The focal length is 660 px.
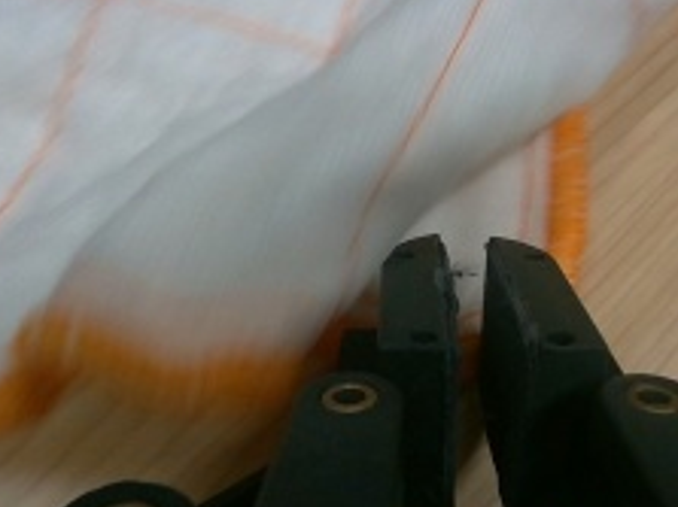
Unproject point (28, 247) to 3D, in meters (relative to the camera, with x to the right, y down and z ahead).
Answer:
(-0.047, -0.001, 0.105)

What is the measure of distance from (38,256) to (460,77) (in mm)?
75

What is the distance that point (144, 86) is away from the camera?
0.122 meters

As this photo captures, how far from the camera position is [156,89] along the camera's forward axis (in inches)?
4.81

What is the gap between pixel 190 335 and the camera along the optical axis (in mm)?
101

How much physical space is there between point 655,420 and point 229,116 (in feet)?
0.280

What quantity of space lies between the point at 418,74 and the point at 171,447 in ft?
0.246

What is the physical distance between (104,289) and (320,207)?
1.36 inches

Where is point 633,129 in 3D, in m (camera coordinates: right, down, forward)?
(0.061, -0.026, 0.132)

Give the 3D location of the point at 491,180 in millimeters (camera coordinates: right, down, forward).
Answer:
(26, -13, 112)

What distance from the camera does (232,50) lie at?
4.98 inches

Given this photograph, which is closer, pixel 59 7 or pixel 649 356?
pixel 649 356

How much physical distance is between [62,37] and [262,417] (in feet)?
0.299

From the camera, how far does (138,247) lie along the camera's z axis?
104mm

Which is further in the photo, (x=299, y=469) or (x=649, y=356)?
(x=649, y=356)

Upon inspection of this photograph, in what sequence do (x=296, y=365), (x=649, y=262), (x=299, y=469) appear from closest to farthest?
(x=299, y=469), (x=296, y=365), (x=649, y=262)

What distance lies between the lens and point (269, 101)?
0.389 ft

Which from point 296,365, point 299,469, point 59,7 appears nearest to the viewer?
point 299,469

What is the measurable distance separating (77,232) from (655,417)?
0.085 meters

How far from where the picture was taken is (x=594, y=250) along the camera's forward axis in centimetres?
11.9

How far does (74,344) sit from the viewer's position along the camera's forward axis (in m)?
0.102

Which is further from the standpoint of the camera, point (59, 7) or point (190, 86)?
point (59, 7)

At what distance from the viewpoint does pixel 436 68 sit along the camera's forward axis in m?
0.117
